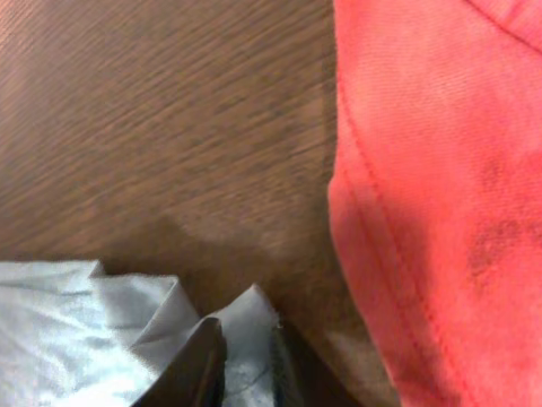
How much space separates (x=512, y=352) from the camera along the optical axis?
8.0 centimetres

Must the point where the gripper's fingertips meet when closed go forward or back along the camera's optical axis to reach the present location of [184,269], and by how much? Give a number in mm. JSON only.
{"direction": "forward", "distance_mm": 27}

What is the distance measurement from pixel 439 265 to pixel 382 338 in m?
0.023

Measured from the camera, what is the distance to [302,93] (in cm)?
10.1

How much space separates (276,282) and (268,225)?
1.7cm

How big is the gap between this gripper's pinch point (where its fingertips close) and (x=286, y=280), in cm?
2.0

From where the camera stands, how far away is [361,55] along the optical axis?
89 millimetres

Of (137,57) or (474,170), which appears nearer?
(474,170)

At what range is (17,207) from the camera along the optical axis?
16.3cm

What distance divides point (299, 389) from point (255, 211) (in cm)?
5.7

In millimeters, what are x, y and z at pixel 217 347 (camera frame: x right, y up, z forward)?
(-12, -31, 79)

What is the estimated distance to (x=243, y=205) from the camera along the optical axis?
0.364ft

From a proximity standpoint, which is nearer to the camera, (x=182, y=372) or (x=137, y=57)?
(x=182, y=372)

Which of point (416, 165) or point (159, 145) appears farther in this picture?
point (159, 145)

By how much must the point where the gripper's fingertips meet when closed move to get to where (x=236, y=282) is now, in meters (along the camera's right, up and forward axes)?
(-0.004, 0.010, 0.018)

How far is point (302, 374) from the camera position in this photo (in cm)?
6.4

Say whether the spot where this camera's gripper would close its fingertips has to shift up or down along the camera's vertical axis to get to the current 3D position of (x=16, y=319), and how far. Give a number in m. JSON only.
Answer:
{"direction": "down", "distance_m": 0.021}

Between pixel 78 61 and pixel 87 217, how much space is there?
2.46 inches

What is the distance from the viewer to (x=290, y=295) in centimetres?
10.5

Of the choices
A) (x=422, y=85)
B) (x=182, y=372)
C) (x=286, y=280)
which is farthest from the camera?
(x=286, y=280)

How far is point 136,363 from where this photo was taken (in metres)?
0.131

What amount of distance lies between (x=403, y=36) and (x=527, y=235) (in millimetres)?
50

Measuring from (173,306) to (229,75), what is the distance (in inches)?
2.92

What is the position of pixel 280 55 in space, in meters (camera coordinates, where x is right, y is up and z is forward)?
(0.003, 0.042, 0.104)

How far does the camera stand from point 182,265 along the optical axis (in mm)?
122

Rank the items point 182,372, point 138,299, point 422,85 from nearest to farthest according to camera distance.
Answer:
point 182,372 → point 422,85 → point 138,299

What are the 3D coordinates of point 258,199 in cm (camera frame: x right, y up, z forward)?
(-0.4, 0.1, 10.9)
